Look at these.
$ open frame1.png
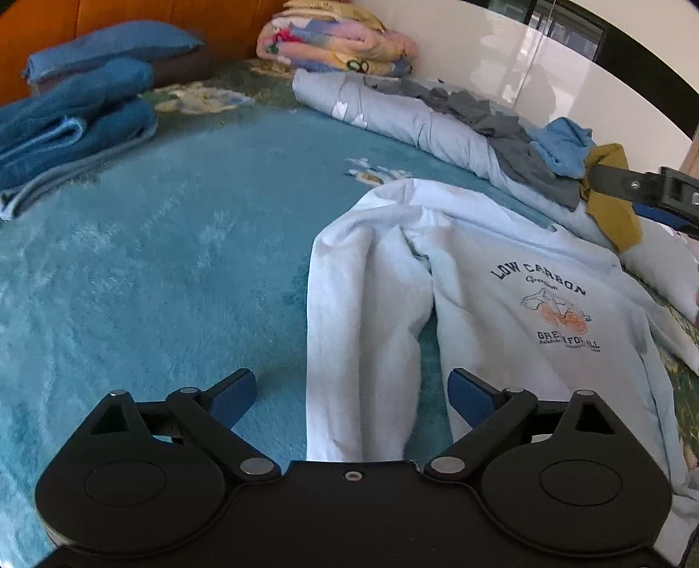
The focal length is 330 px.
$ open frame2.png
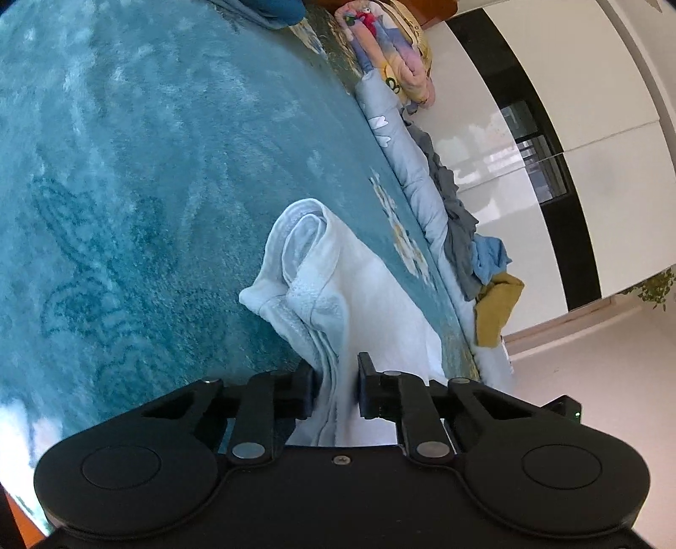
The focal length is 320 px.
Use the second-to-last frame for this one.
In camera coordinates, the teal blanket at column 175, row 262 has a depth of 0.202 metres.
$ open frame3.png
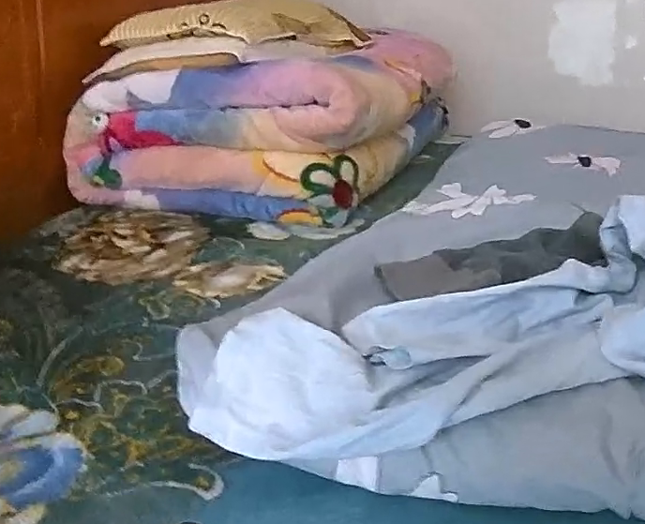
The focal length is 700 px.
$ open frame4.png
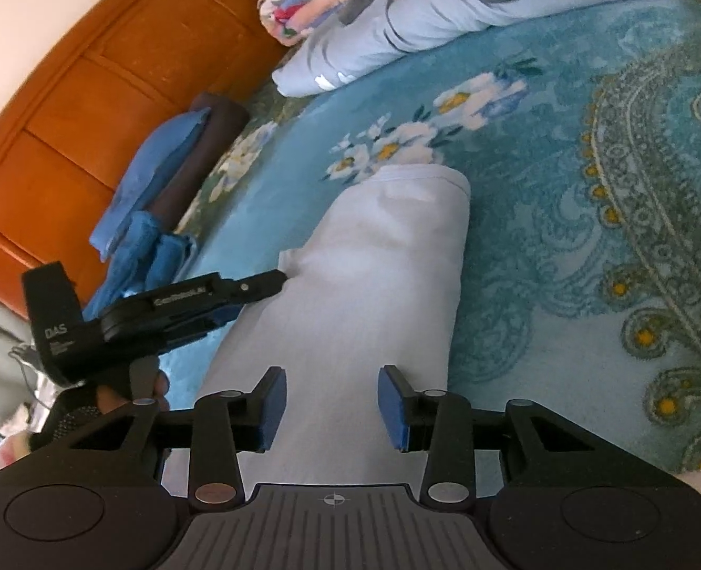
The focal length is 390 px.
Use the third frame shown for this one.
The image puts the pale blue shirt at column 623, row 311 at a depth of 0.358 metres.
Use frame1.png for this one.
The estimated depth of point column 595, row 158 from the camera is 0.448 metres.
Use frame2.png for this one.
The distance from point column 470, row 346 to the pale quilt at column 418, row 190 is 0.374 metres.
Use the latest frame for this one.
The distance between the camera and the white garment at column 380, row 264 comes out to 0.182 metres.
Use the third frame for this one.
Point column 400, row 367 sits 0.381 metres from the camera.
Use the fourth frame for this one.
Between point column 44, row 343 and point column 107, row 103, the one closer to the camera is point column 44, row 343.
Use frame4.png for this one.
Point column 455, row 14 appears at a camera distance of 0.326 metres.
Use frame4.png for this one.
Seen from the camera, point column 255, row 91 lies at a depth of 1.017 metres.
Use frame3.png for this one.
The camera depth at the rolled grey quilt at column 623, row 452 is 0.319 metres.
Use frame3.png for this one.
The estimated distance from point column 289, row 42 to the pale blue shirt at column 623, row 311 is 0.732 metres.
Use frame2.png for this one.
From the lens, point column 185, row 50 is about 0.154 metres away.
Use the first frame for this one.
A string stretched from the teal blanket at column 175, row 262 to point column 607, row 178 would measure 0.626 metres.
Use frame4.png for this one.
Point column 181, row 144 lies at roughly 0.788 metres from the camera.
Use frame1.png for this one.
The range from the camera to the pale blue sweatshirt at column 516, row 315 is 0.245 metres.
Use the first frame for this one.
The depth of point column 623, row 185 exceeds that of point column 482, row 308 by 0.157 metres.
